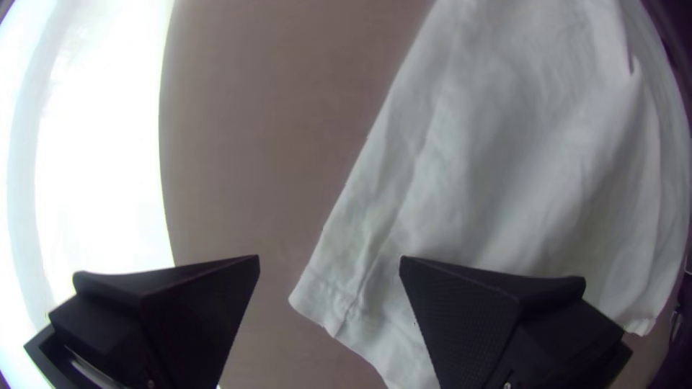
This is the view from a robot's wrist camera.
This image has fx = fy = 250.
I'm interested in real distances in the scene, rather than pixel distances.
Input: Any idea how far the spot at pixel (318, 331) is from the spot at pixel (294, 38)?
Output: ~212 mm
Input: Depth to the spot at pixel (221, 157), please.
Output: ~176 mm
Input: Tell me which of the spot at pixel (318, 331) and the spot at pixel (188, 191) sits nearer to the lens.
Output: the spot at pixel (318, 331)
